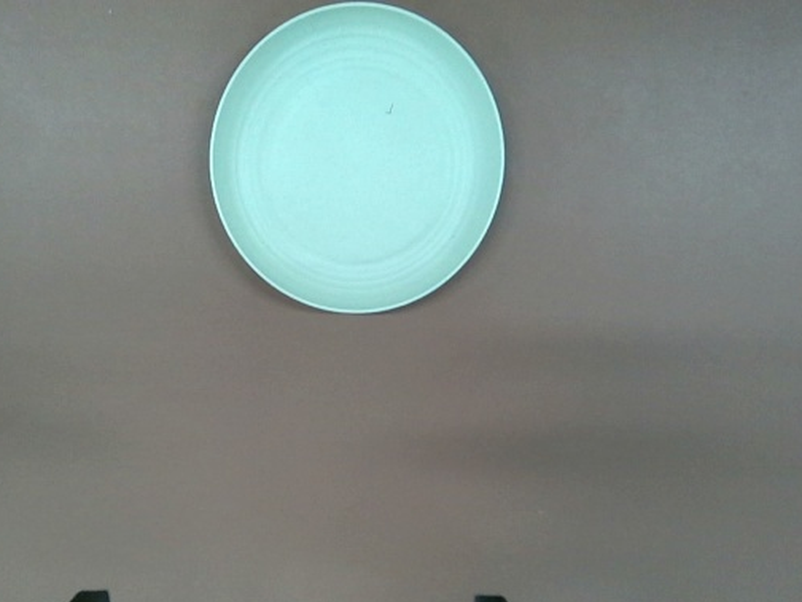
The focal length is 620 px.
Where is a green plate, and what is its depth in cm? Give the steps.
Position in the image: (357, 156)
Edges: (209, 158), (505, 158)
Size in the image = 505 - 209 = 296 px
Real size ≈ 22.8 cm
Distance from the camera = focal length × real size / size in the image = 620 × 22.8 / 296 = 47.8 cm
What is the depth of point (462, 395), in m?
0.550
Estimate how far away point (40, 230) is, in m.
0.513
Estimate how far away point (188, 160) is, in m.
0.495
